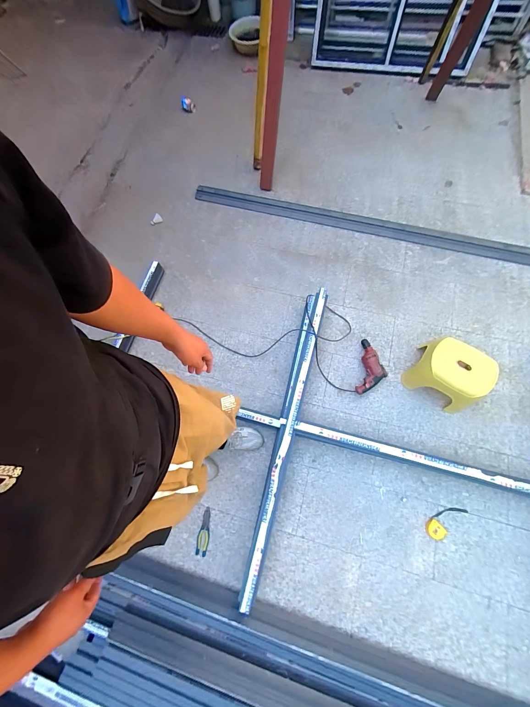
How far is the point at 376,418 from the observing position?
138.2cm

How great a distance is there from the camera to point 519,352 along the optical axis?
1468 millimetres

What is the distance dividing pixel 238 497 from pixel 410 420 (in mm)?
920

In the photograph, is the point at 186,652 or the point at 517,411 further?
the point at 517,411

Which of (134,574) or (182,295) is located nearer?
(134,574)

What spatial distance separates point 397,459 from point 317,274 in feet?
3.484

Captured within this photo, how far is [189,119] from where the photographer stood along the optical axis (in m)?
2.079

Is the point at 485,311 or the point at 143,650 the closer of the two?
the point at 143,650

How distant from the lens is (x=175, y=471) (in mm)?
571

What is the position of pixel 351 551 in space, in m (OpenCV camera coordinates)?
(0.380, 0.873, 1.213)

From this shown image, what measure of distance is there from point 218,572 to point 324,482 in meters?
0.606

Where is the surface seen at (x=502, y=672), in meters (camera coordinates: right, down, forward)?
(0.944, 1.269, 1.096)

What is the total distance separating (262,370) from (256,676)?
3.985 ft

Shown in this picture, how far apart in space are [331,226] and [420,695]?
7.158ft

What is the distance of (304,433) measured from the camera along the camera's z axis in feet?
4.024

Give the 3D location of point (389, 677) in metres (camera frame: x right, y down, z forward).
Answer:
(0.478, 1.244, 1.058)

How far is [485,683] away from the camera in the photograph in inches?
42.30

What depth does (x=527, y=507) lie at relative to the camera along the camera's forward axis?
4.085 ft

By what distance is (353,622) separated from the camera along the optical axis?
1146 mm

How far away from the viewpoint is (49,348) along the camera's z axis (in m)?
0.212

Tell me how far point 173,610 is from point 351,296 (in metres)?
1.699
